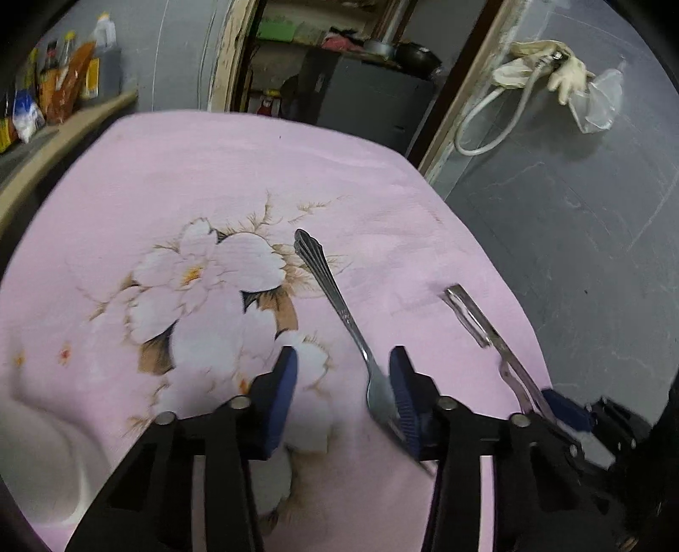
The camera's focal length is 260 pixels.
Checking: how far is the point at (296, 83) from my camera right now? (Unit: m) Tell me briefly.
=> The camera is separated from the point at (296, 83) by 1.127 metres.
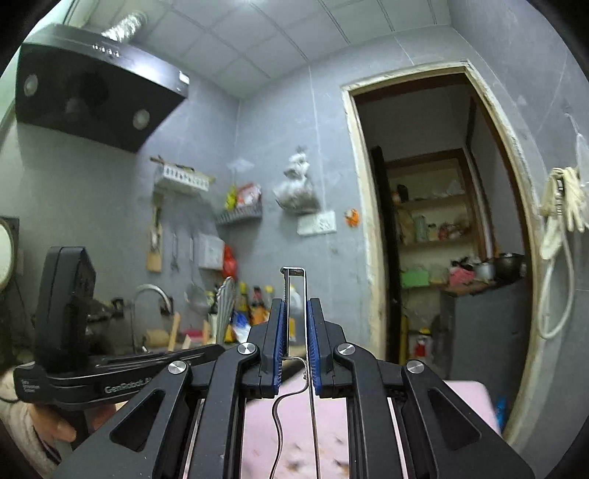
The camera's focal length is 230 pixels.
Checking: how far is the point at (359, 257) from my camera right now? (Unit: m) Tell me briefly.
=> The camera is separated from the point at (359, 257) by 0.846 metres.
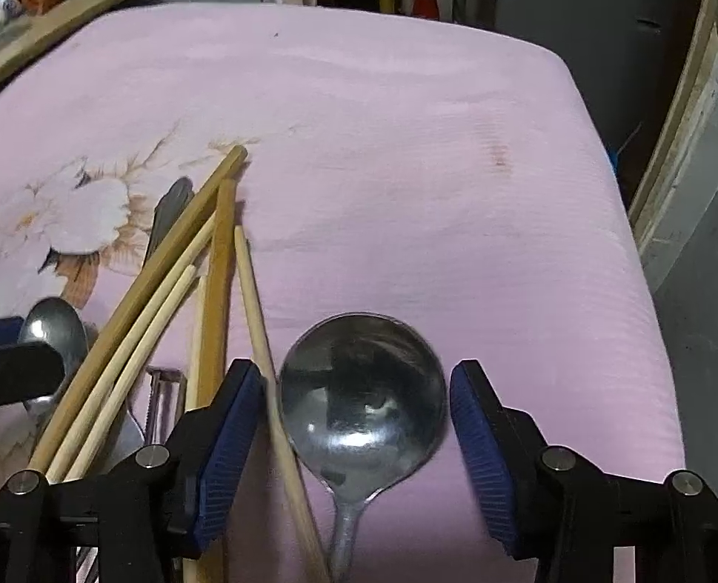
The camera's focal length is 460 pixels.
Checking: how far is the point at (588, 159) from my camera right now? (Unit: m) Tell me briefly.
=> The camera is separated from the point at (588, 159) by 0.208 metres.
